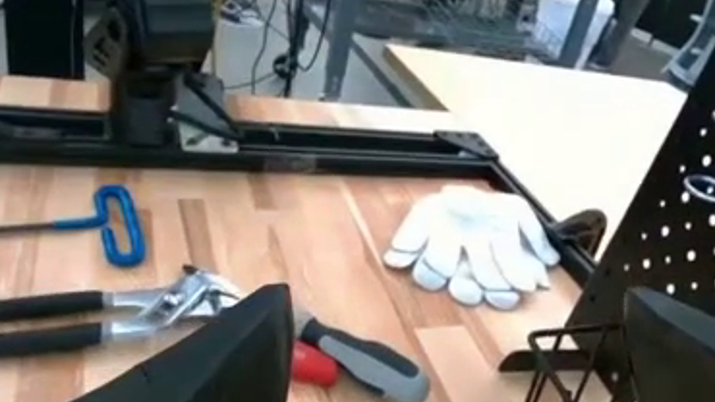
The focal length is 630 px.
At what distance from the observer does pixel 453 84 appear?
1.047 m

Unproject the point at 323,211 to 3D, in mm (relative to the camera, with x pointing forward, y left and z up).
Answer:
(581, 30, -10)

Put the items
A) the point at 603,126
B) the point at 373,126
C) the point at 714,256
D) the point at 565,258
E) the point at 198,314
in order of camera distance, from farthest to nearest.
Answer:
the point at 603,126, the point at 373,126, the point at 565,258, the point at 198,314, the point at 714,256

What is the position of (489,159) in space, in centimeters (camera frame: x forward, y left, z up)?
(71.1, -15.3, 4.8)

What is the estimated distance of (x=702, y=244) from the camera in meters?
0.345

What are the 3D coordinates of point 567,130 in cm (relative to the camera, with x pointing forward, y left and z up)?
(95.2, -32.8, 11.0)

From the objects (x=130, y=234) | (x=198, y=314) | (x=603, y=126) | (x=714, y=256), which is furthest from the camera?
(x=603, y=126)

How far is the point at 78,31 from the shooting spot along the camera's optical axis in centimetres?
84.7

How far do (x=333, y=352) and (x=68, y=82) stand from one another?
0.476 metres

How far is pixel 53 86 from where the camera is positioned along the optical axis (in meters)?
0.687

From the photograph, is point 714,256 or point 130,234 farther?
point 130,234

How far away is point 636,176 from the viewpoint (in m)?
0.844

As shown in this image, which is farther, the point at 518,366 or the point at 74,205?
the point at 74,205

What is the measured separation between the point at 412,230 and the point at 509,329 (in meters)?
0.126

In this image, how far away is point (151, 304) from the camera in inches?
16.62

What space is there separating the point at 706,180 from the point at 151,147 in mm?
456

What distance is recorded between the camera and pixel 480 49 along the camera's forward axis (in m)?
3.107

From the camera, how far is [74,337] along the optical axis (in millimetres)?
383

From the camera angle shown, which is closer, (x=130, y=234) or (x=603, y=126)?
(x=130, y=234)

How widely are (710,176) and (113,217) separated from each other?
0.428 m

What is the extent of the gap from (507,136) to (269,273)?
1.664ft

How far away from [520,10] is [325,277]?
11.167 feet

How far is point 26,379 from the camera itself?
0.363m
